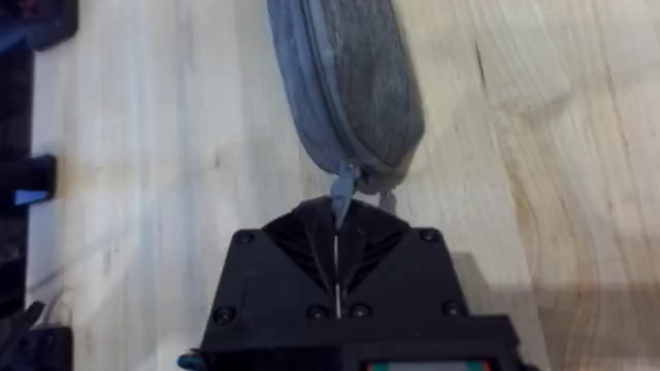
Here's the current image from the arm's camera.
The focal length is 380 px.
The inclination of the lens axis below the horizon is 67°.
